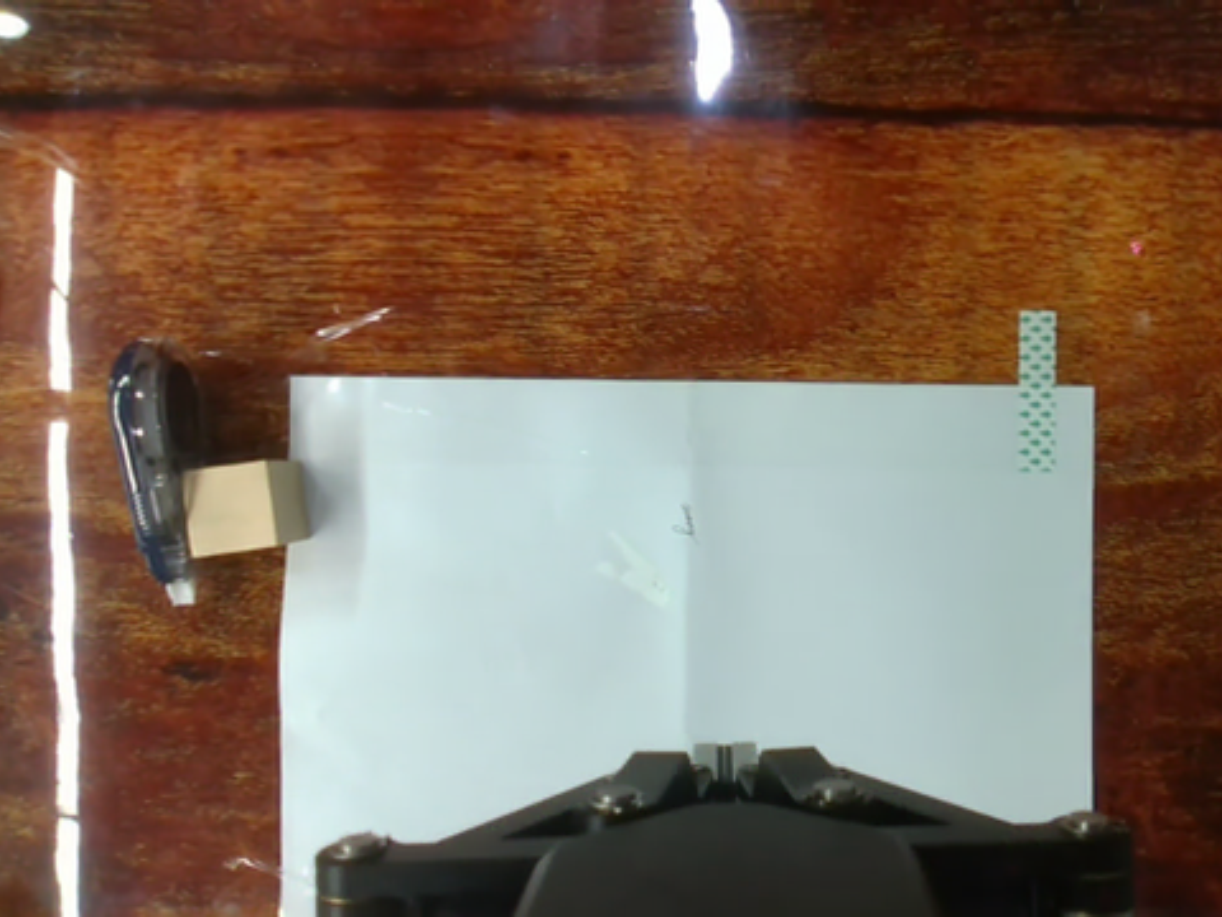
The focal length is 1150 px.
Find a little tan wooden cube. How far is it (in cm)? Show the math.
Location: (245, 503)
Edges: (239, 465), (250, 551)
Size in the image = sqrt((250 - 239)^2 + (551 - 465)^2) = 87 px
Actual size ≈ 3.0 cm
Depth = focal length * actual size / size in the image = 1150 * 3.0 / 87 = 39.7 cm
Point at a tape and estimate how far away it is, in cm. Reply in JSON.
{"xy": [154, 467], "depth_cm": 39.0}
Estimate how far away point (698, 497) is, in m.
0.426
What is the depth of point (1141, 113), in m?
0.426
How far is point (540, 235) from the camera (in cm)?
42.8
